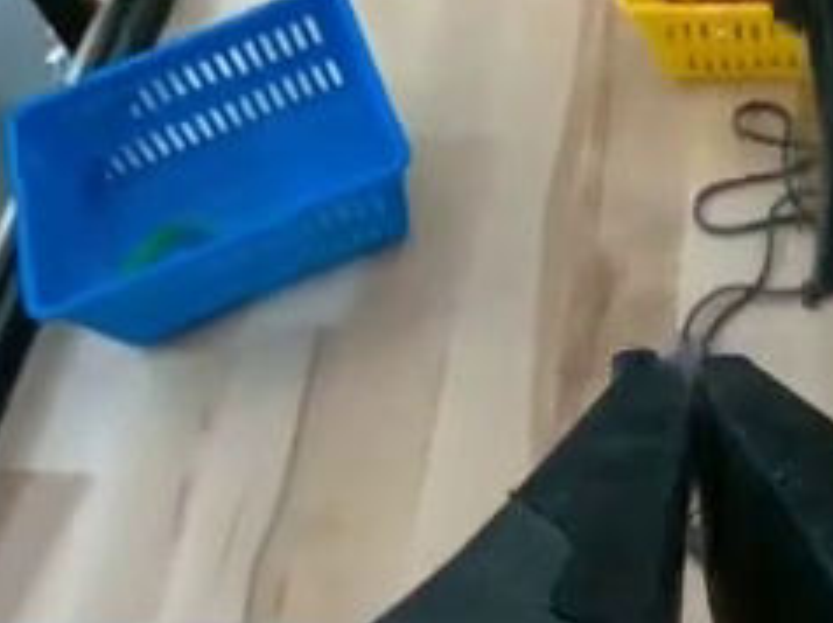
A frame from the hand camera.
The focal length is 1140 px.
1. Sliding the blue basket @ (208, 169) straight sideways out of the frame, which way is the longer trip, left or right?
right
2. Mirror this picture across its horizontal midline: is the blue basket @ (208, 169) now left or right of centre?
left
